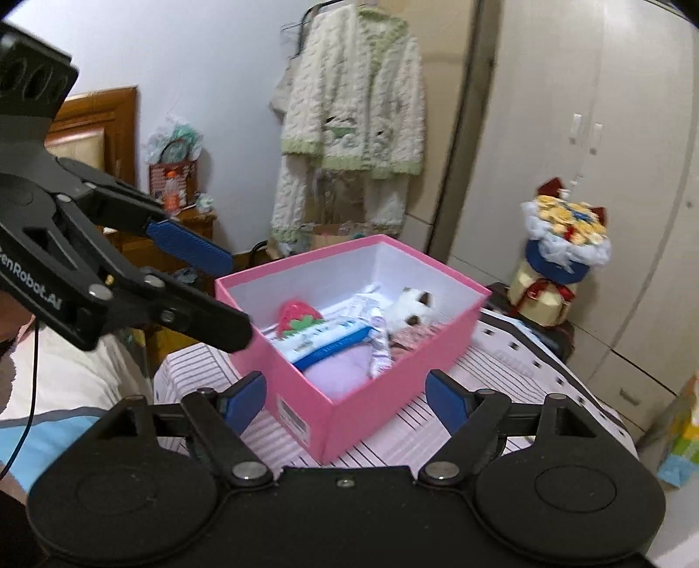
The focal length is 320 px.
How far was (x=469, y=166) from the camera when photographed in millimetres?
1041

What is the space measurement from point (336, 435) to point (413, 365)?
0.10 metres

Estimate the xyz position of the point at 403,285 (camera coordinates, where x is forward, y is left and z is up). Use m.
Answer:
(0.517, -0.094, 0.030)

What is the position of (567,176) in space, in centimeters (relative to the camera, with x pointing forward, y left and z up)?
(77.6, -68.5, 39.2)

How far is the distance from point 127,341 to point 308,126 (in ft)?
2.92

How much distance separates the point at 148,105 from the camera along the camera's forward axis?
3.446ft

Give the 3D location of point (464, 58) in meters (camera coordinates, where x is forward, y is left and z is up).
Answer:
(0.931, -0.462, 0.948)

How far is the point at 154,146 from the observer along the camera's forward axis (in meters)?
1.13

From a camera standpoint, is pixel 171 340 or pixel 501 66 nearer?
pixel 501 66

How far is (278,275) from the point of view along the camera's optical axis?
41.0cm

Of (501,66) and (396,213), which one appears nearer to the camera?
(501,66)

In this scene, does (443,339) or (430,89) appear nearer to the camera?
(443,339)

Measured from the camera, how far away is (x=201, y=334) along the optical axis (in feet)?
0.40

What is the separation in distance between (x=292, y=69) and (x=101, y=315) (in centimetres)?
160.7

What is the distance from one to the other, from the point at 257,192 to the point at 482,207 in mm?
1143

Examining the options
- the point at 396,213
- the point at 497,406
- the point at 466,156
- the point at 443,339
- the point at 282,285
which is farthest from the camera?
the point at 396,213

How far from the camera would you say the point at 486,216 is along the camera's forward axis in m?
1.03

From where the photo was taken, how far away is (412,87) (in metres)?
1.01

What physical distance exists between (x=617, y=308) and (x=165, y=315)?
1140 mm

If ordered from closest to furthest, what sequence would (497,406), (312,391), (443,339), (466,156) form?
(497,406) → (312,391) → (443,339) → (466,156)

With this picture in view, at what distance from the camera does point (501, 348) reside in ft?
1.65

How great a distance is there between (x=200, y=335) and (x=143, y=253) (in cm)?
121.4

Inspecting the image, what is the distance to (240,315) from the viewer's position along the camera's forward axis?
131mm
